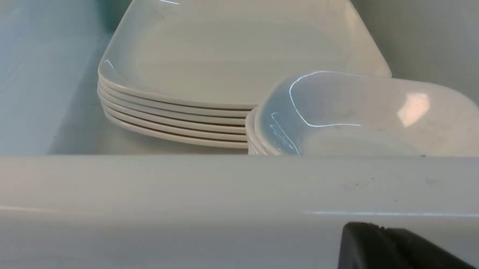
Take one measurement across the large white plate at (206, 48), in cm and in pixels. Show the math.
True size ≈ 24.0 cm
Edges: (107, 49), (378, 50)
Apparent size = √((378 - 107)² + (50 - 49)²) = 271 px
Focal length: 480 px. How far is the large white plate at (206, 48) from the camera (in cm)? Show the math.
Depth = focal length · true size / apparent size = 480 · 24.0 / 271 = 42.5 cm
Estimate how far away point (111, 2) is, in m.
0.570
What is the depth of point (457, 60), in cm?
38.7
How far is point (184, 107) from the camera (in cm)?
35.8
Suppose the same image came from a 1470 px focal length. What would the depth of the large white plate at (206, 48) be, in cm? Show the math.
Depth = focal length · true size / apparent size = 1470 · 24.0 / 271 = 130.2 cm
